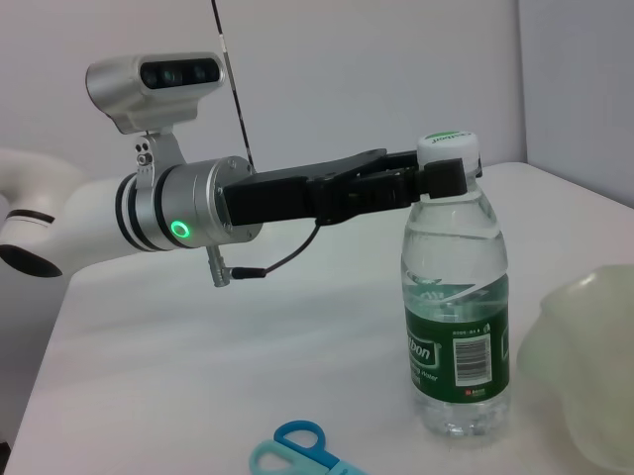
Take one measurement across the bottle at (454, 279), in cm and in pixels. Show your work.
Physical span ≈ 17.7 cm
Opposite edges: (448, 133), (461, 435)
Span in the image = √((461 − 448)² + (435 − 133)²) = 302 px
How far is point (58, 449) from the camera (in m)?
0.424
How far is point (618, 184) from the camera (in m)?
0.655
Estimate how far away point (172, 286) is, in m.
0.641
